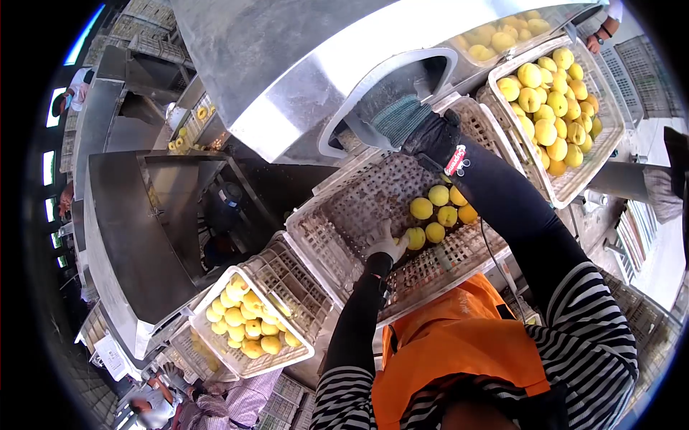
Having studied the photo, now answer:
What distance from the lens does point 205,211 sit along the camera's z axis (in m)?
0.996

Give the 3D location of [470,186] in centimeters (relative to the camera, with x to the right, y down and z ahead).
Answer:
(12.2, -4.1, 23.2)

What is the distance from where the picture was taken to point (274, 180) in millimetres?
1526

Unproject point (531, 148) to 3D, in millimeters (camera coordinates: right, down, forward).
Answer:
(368, -162, 364)

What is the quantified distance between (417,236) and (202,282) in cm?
68.6

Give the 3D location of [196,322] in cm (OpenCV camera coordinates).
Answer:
(-72.5, 43.4, 67.3)

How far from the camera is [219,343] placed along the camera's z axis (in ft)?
2.396

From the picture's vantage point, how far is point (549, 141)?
39.0 centimetres

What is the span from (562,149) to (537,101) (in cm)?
14.7

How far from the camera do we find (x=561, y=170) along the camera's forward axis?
0.438m

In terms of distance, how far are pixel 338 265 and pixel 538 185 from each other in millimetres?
573

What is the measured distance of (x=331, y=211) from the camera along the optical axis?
743mm

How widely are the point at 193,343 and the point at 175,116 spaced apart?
138.4 centimetres

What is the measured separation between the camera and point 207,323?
72.1cm

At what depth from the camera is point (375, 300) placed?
0.421m

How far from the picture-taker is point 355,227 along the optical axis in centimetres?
74.0
